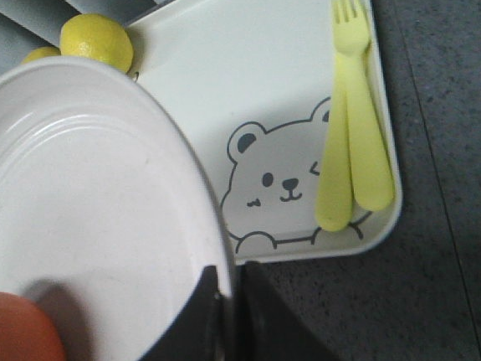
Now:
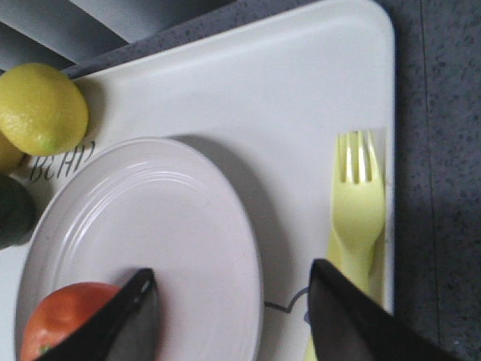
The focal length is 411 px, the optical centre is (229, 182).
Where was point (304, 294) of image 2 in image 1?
[320, 105]
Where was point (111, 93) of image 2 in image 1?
[149, 35]
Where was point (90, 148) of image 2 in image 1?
[136, 77]
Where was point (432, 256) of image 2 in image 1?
[404, 51]
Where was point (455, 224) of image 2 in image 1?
[416, 28]
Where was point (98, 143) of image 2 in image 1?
[140, 73]
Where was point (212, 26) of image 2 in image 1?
out of view
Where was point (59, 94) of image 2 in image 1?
[114, 27]
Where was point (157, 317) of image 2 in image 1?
on the gripper
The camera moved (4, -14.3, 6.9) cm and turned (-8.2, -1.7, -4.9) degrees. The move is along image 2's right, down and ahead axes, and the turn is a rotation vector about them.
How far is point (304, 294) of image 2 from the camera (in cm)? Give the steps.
Match in image 1: (320, 105)
Lens distortion: small
Without the rotation = (320, 105) rotated by (8.2, 1.7, 4.9) degrees = (346, 50)
Disparity in y = 50 - 294 = -244 px
Pixels from centre = 50 - 182 = -132 px
Depth = (focal length × move down - pixels from centre × move ahead) / disparity = (411 × (-14.3) - (-132) × 6.9) / (-244) = (-5877.3 - (-910.8)) / (-244) = -4966.5 / (-244) = 20.4 cm
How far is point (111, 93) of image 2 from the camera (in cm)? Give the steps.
Match in image 1: (149, 35)
Lens distortion: small
Without the rotation = (149, 35) rotated by (8.2, 1.7, 4.9) degrees = (173, -41)
Disparity in y = -41 - 93 = -134 px
Pixels from centre = -41 - 182 = -223 px
Depth = (focal length × move down - pixels from centre × move ahead) / disparity = (411 × (-14.3) - (-223) × 6.9) / (-134) = (-5877.3 - (-1538.7)) / (-134) = -4338.6 / (-134) = 32.4 cm
